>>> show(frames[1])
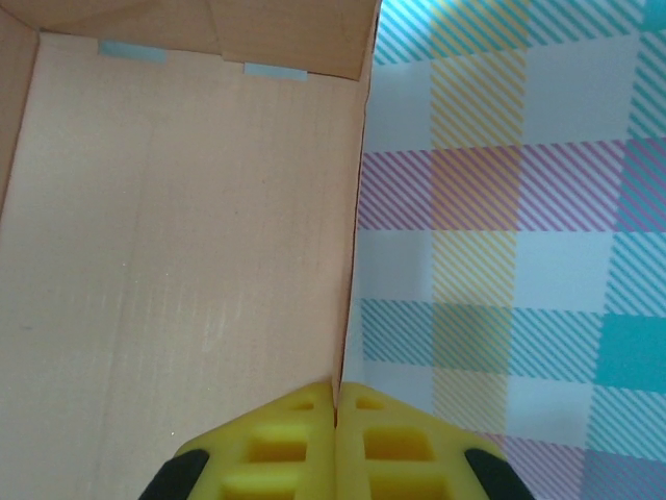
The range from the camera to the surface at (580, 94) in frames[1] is 37.1 centimetres.
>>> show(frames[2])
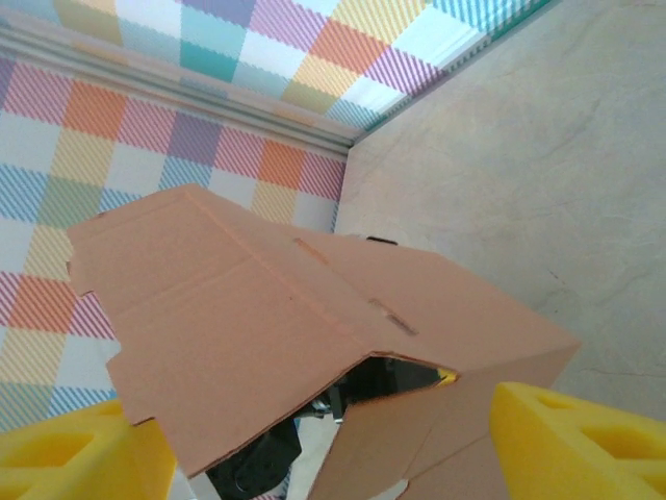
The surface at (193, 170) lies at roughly 77.7 centimetres from the camera.
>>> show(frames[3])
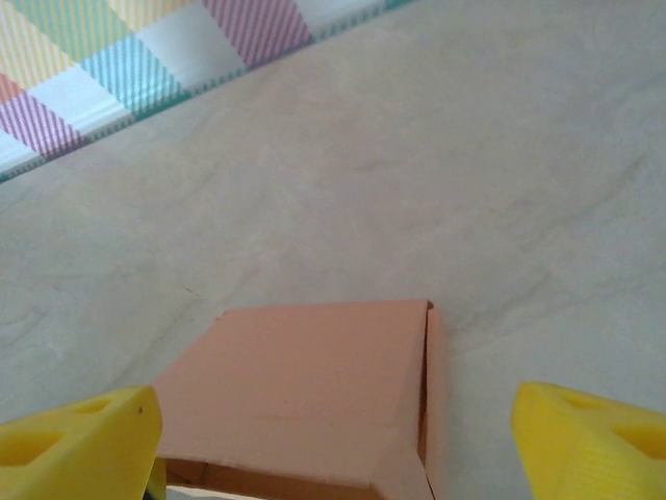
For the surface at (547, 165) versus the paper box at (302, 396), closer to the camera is the paper box at (302, 396).
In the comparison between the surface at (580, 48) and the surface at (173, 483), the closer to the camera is the surface at (173, 483).
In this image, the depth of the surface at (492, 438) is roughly 22.5 centimetres.
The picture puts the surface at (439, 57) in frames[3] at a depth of 35.8 centimetres.
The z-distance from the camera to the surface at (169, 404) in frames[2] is 8.0 centimetres.
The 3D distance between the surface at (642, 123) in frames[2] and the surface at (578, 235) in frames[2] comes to 8.6 centimetres.
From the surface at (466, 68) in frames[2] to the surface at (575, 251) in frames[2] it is 29.3 centimetres.
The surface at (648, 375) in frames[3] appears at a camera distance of 21.0 centimetres.
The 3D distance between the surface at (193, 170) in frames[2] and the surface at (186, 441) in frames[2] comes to 76.2 centimetres.
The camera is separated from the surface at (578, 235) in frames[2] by 30.7 centimetres.
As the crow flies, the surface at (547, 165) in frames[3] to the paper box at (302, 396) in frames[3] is 22.4 centimetres.
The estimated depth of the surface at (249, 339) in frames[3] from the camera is 25.2 centimetres.
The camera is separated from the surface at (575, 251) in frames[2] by 30.6 centimetres.
